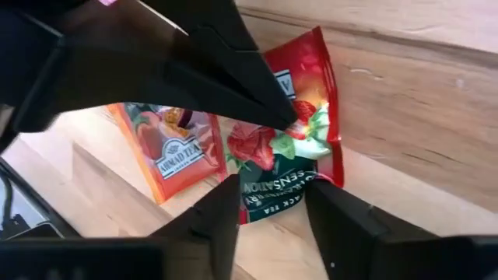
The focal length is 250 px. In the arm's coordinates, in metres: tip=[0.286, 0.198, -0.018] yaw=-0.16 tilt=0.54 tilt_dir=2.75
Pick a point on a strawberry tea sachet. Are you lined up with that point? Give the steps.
Strawberry tea sachet: pixel (292, 144)
Where the gripper would land: (278, 183)
Gap right in the image ≈ 0.006 m
Gap up in the image ≈ 0.018 m
Image right, in the arm's axes = (cos(yaw), sin(yaw)) = (cos(-0.16), sin(-0.16)) = (0.987, -0.159)
Image up, in the arm's axes = (-sin(yaw), cos(yaw)) = (0.159, 0.987)
Move = gap right × image right + gap up × image up = 0.006 × (0.987, -0.159) + 0.018 × (0.159, 0.987) = (0.009, 0.017) m
Target = tip + move = (0.286, 0.198) + (0.009, 0.017) = (0.295, 0.215) m
Distance to move = √(0.009² + 0.017²) = 0.019 m
Lined up (within 0.02 m)? 0.019 < 0.02, so yes
